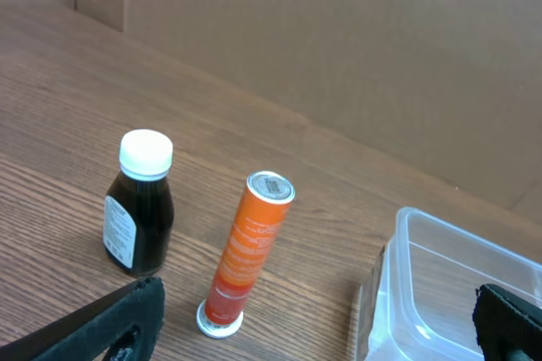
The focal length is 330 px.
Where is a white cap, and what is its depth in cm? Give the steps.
Position in the image: (147, 145)
Endpoints: (146, 129), (146, 181)
Size in the image = 181 - 129 = 52 px
Physical size: about 3.5 cm
Depth = focal length * physical size / size in the image = 330 * 3.5 / 52 = 22.2 cm
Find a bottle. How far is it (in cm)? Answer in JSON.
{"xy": [140, 210], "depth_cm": 21.4}
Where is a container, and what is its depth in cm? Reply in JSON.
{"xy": [439, 261], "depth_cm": 29.5}
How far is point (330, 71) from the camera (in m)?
0.56
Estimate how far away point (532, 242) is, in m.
0.57
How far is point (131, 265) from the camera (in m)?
0.24
